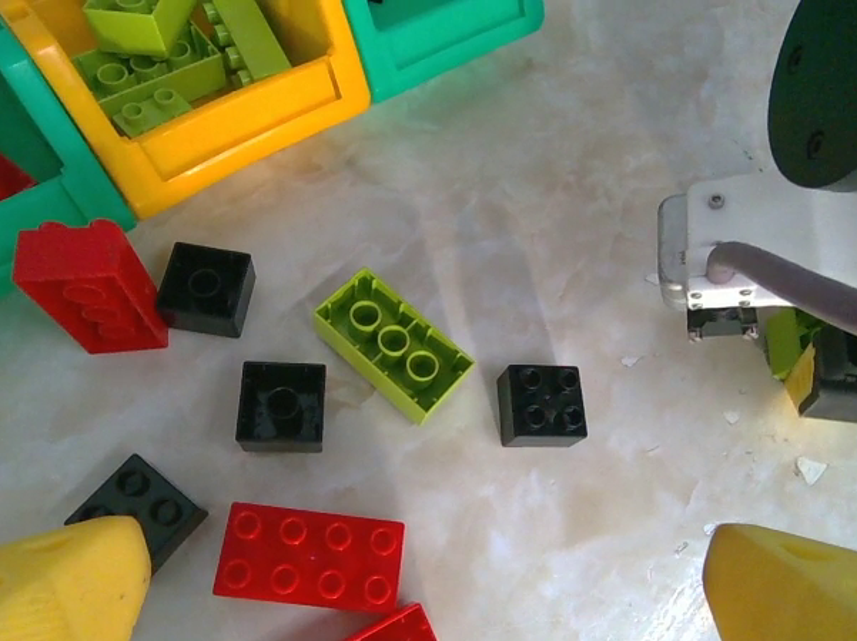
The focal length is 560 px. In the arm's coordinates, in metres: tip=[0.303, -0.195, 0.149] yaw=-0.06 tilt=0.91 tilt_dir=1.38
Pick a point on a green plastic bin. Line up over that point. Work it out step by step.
Green plastic bin: at (412, 42)
Where the gripper would land: (372, 581)
Offset right in the image ≈ 0.008 m
Offset up in the image ≈ 0.242 m
Image right, in the arm's axes = (cos(yaw), sin(yaw)) = (cos(-0.06), sin(-0.06)) = (0.998, -0.060)
Image up, in the arm's axes = (-sin(yaw), cos(yaw)) = (0.060, 0.998)
Move = offset right × image right + offset up × image up = 0.008 × (0.998, -0.060) + 0.242 × (0.060, 0.998) = (0.023, 0.241) m
Goal = tip + move = (0.303, -0.195) + (0.023, 0.241) = (0.326, 0.046) m
Length of the move = √(0.023² + 0.241²) = 0.242 m
Lined up before the move (within 0.02 m)? 0.242 ≥ 0.02, so no
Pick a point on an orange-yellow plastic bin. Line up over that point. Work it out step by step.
Orange-yellow plastic bin: at (166, 164)
Where the gripper would land: (372, 581)
Offset right in the image ≈ -0.092 m
Offset up in the image ≈ 0.155 m
Image right, in the arm's axes = (cos(yaw), sin(yaw)) = (cos(-0.06), sin(-0.06)) = (0.998, -0.060)
Image up, in the arm's axes = (-sin(yaw), cos(yaw)) = (0.060, 0.998)
Move = offset right × image right + offset up × image up = -0.092 × (0.998, -0.060) + 0.155 × (0.060, 0.998) = (-0.083, 0.160) m
Goal = tip + move = (0.303, -0.195) + (-0.083, 0.160) = (0.220, -0.035) m
Length of the move = √((-0.083)² + 0.160²) = 0.180 m
Lined up before the move (within 0.02 m)? 0.180 ≥ 0.02, so no
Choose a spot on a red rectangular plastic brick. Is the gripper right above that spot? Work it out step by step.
Red rectangular plastic brick: at (283, 554)
Where the gripper would land: (372, 581)
Offset right in the image ≈ -0.032 m
Offset up in the image ≈ 0.009 m
Image right, in the arm's axes = (cos(yaw), sin(yaw)) = (cos(-0.06), sin(-0.06)) = (0.998, -0.060)
Image up, in the arm's axes = (-sin(yaw), cos(yaw)) = (0.060, 0.998)
Move = offset right × image right + offset up × image up = -0.032 × (0.998, -0.060) + 0.009 × (0.060, 0.998) = (-0.031, 0.011) m
Goal = tip + move = (0.303, -0.195) + (-0.031, 0.011) = (0.272, -0.184) m
Length of the move = √((-0.031)² + 0.011²) = 0.033 m
Lined up (within 0.02 m)? 0.033 ≥ 0.02, so no
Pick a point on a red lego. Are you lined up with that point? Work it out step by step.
Red lego: at (83, 274)
Where the gripper would land: (372, 581)
Offset right in the image ≈ -0.101 m
Offset up in the image ≈ 0.089 m
Image right, in the arm's axes = (cos(yaw), sin(yaw)) = (cos(-0.06), sin(-0.06)) = (0.998, -0.060)
Image up, in the arm's axes = (-sin(yaw), cos(yaw)) = (0.060, 0.998)
Move = offset right × image right + offset up × image up = -0.101 × (0.998, -0.060) + 0.089 × (0.060, 0.998) = (-0.095, 0.095) m
Goal = tip + move = (0.303, -0.195) + (-0.095, 0.095) = (0.208, -0.100) m
Length of the move = √((-0.095)² + 0.095²) = 0.134 m
Lined up (within 0.02 m)? 0.134 ≥ 0.02, so no
